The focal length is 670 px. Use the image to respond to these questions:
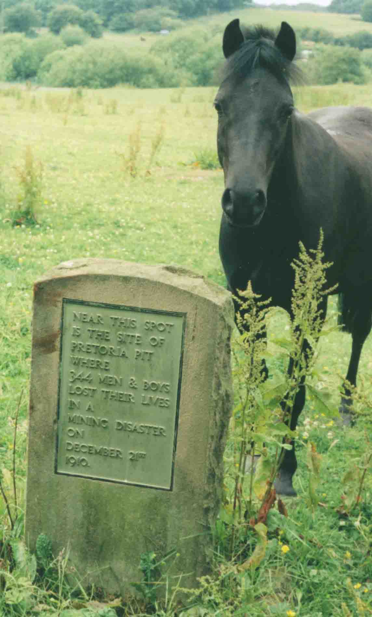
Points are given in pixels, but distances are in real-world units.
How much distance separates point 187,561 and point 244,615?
0.33 m

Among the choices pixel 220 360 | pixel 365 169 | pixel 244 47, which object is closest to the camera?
pixel 220 360

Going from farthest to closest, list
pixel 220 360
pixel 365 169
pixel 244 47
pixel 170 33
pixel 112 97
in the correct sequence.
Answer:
1. pixel 170 33
2. pixel 112 97
3. pixel 365 169
4. pixel 244 47
5. pixel 220 360

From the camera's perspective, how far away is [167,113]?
23094mm

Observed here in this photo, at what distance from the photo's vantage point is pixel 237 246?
4078 millimetres

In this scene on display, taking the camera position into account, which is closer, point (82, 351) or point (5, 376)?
point (82, 351)

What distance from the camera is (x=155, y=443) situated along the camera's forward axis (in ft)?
9.47

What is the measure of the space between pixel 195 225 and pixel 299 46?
247 inches

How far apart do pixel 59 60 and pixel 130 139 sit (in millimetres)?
31150

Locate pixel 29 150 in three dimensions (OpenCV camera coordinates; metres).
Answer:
(-2.07, -2.09, 8.84)

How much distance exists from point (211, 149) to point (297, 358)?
1338 cm

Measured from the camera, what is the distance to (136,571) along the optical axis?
117 inches

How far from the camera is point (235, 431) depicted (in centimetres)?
311

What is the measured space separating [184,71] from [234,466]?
41579mm

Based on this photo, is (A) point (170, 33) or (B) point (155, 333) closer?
(B) point (155, 333)

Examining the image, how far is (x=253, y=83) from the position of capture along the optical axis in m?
3.52

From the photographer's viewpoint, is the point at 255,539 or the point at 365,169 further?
the point at 365,169

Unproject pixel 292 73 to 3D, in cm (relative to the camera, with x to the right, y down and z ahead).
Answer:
(59, -130, 370)

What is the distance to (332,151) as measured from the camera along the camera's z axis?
172 inches

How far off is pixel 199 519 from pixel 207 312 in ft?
2.99

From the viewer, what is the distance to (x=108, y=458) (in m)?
2.94

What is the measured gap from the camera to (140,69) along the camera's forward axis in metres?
39.6

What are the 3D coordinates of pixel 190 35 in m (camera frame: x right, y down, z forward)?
(0.34, -19.81, 48.47)
